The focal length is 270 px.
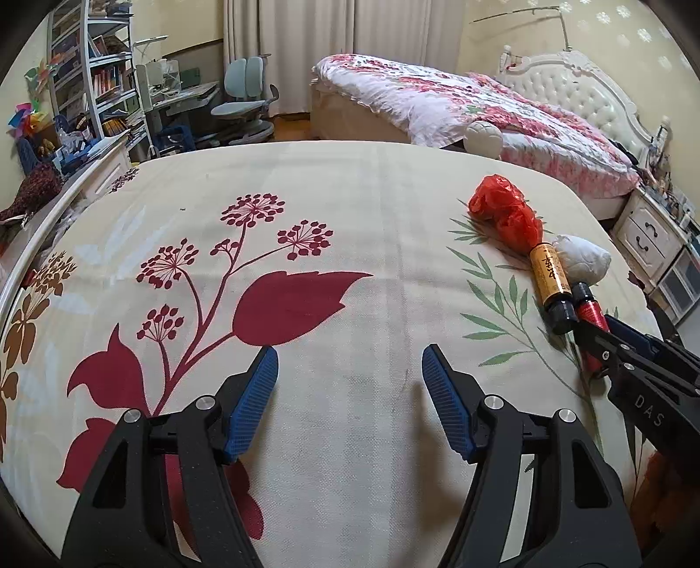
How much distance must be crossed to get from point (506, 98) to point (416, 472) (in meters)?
1.738

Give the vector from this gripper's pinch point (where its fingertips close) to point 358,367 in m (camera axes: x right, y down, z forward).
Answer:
(0.004, 0.008, 0.001)

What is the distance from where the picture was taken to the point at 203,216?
215 millimetres

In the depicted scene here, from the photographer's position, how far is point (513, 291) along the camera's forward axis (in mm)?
167

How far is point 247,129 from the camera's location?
199.2 cm

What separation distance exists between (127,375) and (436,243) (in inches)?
9.17

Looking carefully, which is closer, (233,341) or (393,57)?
(233,341)

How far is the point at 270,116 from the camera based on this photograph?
90.48 inches

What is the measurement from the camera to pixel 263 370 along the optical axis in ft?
0.337

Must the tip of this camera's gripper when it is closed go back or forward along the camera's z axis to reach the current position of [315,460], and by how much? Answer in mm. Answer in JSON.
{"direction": "back", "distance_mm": 30}

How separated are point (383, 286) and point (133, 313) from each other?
0.573ft

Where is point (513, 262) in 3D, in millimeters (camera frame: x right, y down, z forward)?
(129, -16, 186)

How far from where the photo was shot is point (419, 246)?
193 mm

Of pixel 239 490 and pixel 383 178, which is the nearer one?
pixel 239 490

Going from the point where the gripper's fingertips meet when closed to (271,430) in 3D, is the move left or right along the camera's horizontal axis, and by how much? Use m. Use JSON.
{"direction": "left", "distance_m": 0.037}

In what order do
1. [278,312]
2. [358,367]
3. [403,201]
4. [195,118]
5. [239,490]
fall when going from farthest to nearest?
[195,118] → [403,201] → [278,312] → [358,367] → [239,490]

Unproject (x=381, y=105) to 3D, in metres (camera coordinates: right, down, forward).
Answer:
(0.100, -0.585, 0.751)

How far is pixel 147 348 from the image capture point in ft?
0.421

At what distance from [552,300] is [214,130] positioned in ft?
9.357

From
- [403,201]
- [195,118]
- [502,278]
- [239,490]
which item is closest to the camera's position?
[239,490]

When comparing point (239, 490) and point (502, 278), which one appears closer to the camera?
point (239, 490)

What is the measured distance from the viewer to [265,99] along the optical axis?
188.1cm

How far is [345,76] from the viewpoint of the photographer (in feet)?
3.513

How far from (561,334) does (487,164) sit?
27.4 centimetres

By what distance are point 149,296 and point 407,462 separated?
0.191 m

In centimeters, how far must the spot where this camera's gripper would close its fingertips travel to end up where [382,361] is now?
1.8

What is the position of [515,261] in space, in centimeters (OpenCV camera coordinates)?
(13.2, -1.7, 18.8)
